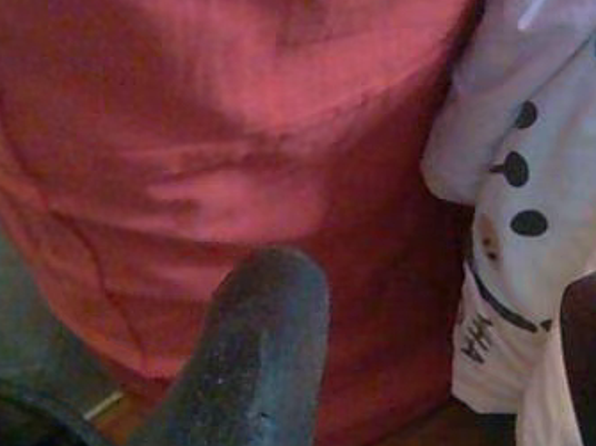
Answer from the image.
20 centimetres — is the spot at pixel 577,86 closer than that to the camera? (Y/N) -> N
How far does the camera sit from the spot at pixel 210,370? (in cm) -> Approximately 7 centimetres.
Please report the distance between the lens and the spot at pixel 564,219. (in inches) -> Roughly 15 inches from the viewpoint.
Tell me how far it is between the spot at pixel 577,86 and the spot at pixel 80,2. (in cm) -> I get 25 centimetres.
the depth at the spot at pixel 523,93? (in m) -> Roughly 0.38 metres from the viewpoint.
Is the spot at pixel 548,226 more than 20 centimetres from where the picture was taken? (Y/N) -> Y
